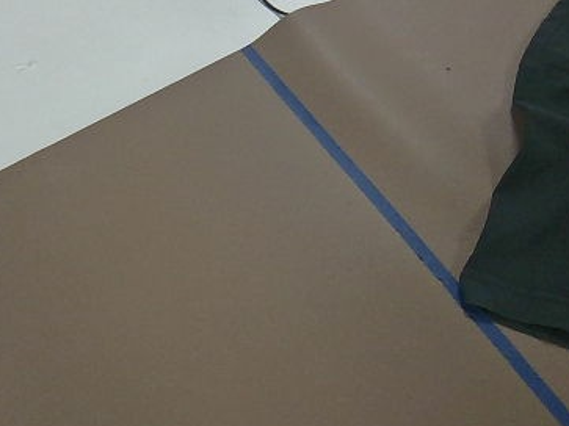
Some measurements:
estimated depth of the spot at pixel [366, 220]:
525 mm
distance to the spot at pixel [350, 2] minus distance to the spot at pixel [356, 343]:
153 mm
the spot at pixel [257, 373] z-depth:
469 mm
depth at the spot at pixel [312, 162]:
550 mm
distance camera to the spot at pixel [239, 324]:
486 mm
the spot at pixel [376, 381] z distance from camera:
465 mm
line length the spot at pixel [257, 373] to the spot at pixel [350, 2]:
336 mm
